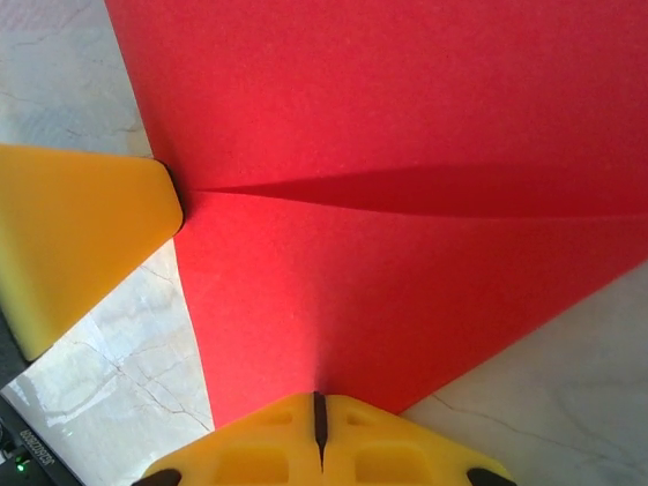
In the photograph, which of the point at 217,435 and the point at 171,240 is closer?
the point at 217,435

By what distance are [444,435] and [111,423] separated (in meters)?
0.175

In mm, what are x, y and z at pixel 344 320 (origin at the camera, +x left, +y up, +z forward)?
(-4, -14, 80)

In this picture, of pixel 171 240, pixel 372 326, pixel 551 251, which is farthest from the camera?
pixel 171 240

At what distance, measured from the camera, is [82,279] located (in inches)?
2.82

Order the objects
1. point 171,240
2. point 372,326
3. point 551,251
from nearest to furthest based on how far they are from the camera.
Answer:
point 551,251 → point 372,326 → point 171,240

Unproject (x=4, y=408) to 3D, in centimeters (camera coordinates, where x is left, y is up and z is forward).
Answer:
(25.9, -13.4, 35.7)

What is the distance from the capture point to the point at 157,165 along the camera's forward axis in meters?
0.092

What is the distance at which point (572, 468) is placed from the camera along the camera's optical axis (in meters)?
0.064

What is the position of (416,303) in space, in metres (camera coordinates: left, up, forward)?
(-0.014, -0.009, 0.069)

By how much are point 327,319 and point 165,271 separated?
2.11 inches

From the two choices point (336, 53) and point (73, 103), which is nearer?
point (336, 53)

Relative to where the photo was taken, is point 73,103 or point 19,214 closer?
point 19,214

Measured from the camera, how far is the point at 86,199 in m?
0.074

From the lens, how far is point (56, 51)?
110 millimetres

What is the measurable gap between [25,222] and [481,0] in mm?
66

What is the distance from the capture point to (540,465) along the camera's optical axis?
0.220 ft

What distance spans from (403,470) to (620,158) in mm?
53

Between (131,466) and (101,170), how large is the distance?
181 millimetres

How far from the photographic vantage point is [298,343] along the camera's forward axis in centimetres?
9.0

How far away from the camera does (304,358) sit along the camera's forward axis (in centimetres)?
9.1

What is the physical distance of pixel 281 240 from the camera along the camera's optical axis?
8.3 centimetres
